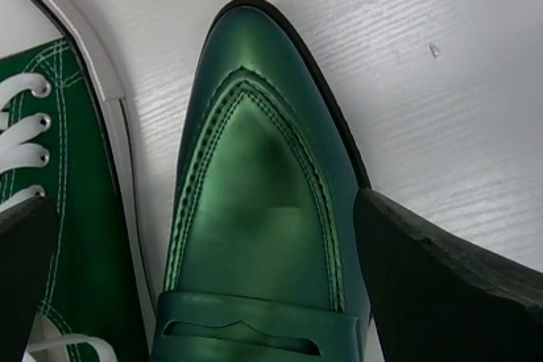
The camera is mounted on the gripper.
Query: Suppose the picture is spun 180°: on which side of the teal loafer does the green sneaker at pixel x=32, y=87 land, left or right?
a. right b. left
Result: a
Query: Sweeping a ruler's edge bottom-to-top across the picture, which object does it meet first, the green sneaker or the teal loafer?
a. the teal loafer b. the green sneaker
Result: a
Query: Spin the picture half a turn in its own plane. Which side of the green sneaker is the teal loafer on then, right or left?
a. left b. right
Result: a
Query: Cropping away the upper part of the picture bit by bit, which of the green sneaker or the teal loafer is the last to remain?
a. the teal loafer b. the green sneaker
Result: a
